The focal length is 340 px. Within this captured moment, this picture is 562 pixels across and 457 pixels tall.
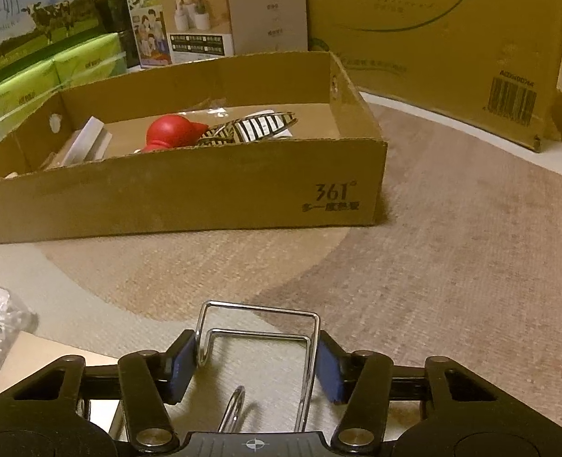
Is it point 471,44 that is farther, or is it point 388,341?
point 471,44

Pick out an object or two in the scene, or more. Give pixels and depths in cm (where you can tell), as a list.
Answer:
- open cardboard box [182, 208]: 21.0 cm
- red toy [168, 132]: 25.7 cm
- bent metal wire rack [260, 335]
- large carton [440, 19]: 29.3 cm

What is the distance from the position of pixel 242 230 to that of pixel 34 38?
532 millimetres

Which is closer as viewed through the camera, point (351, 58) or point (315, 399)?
point (315, 399)

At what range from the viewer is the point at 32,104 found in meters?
0.41

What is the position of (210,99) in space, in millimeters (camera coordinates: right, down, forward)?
(-78, -147, 365)

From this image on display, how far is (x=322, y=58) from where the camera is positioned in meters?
0.34

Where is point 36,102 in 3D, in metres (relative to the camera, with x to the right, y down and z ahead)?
(-0.373, -0.206, 0.410)

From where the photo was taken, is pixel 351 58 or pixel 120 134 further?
pixel 351 58

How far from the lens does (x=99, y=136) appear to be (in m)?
0.25

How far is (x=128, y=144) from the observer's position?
1.073 feet

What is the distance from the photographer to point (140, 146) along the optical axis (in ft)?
1.05

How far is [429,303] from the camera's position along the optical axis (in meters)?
0.18

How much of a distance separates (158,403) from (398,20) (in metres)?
0.41

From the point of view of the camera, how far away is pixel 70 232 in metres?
0.22

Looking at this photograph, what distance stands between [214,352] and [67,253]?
0.14 metres

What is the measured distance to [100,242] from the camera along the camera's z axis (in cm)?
22.1

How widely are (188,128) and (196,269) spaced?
0.12 metres
